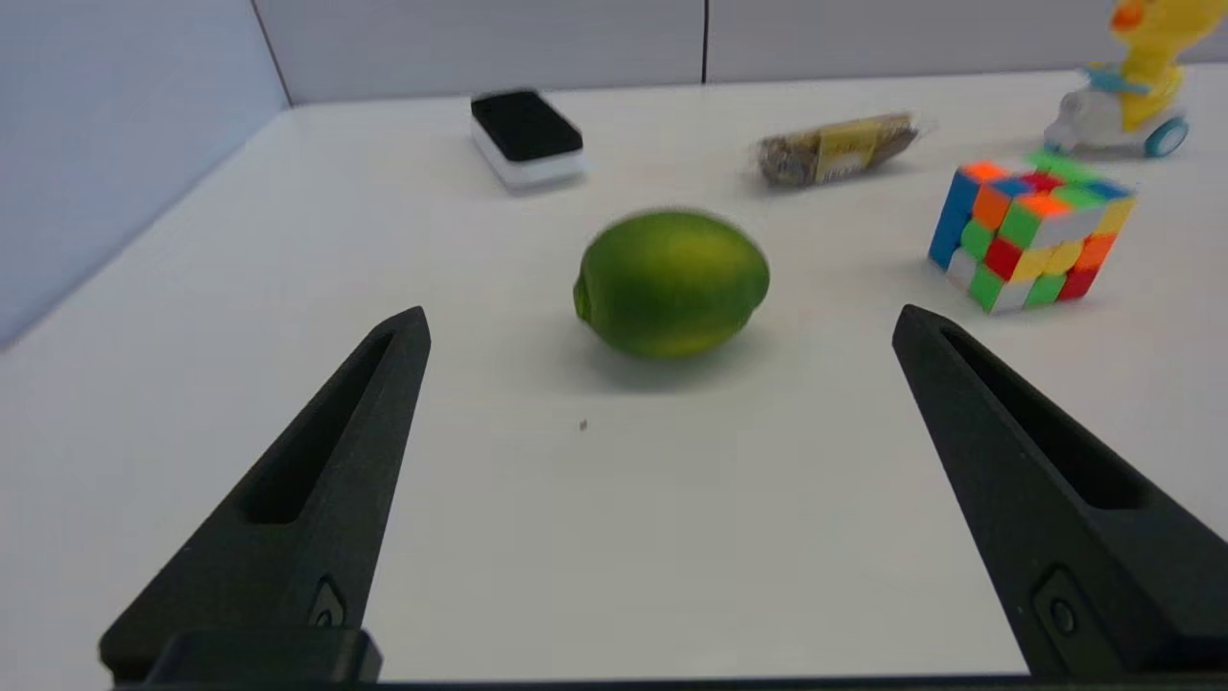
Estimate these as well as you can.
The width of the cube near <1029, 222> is 3.2 inches.
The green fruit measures 3.3 inches across.
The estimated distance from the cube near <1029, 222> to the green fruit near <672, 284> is 6.6 inches.
